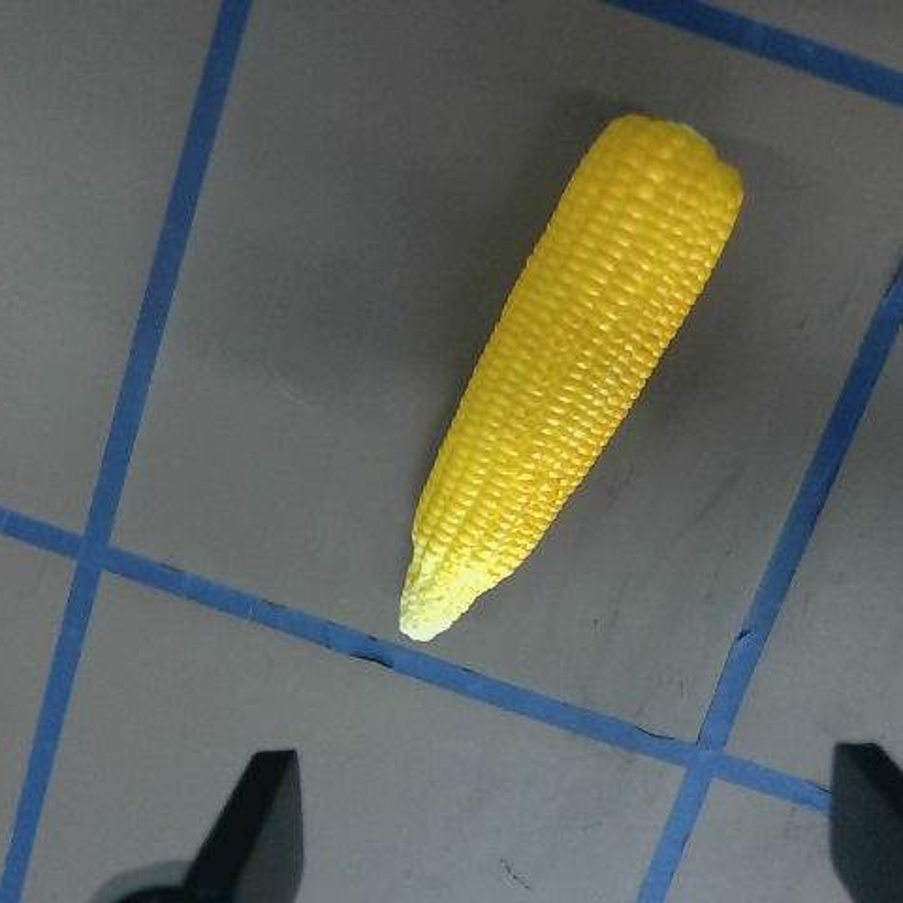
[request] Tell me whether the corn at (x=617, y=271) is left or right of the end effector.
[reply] Right
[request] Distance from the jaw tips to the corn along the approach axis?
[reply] About 0.098 m
